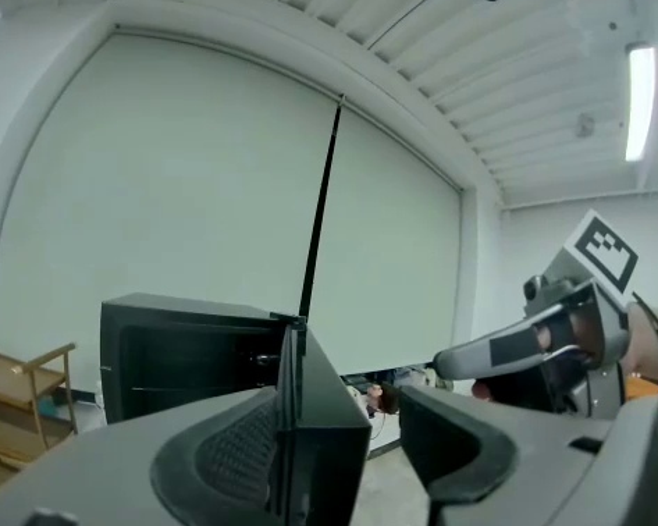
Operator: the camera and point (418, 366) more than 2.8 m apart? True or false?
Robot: false
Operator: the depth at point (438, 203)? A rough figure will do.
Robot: 2.0 m
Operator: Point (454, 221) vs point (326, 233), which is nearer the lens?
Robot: point (326, 233)
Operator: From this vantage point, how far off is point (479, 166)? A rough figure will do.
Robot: 2.1 m
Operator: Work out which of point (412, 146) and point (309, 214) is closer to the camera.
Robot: point (309, 214)
